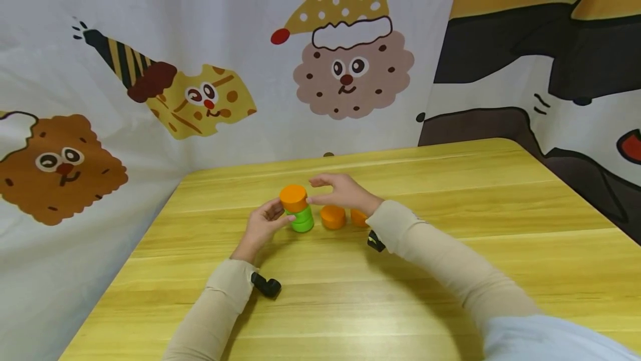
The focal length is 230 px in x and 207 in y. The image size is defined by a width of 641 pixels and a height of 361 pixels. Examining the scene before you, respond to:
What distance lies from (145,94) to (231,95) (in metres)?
0.190

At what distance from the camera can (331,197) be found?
405mm

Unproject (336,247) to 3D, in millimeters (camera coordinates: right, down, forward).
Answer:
(37, 152, 486)

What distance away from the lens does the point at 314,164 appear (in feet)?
2.344

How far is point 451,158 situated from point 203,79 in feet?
2.192

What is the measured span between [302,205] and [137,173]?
0.447 meters

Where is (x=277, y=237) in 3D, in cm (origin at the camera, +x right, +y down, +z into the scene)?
(-9.2, 13.7, 51.8)

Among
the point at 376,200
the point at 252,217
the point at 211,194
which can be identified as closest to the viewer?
the point at 376,200

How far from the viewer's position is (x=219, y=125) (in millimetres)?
642

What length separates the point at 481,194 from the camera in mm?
542

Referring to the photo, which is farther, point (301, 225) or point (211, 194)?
point (211, 194)

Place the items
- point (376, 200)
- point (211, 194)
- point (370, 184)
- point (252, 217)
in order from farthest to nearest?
point (211, 194), point (370, 184), point (252, 217), point (376, 200)

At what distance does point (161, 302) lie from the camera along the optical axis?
17.59 inches

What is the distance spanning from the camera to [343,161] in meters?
0.704

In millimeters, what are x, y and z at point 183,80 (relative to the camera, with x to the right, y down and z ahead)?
(-305, -250, 528)

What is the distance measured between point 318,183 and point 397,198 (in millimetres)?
210

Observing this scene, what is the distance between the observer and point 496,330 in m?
0.228

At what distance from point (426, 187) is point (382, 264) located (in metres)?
0.244

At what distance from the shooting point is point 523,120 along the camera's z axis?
24.63 inches

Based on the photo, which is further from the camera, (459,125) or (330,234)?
(459,125)

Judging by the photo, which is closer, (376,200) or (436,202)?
(376,200)

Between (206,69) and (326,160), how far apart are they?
0.396 m

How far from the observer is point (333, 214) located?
0.503 m
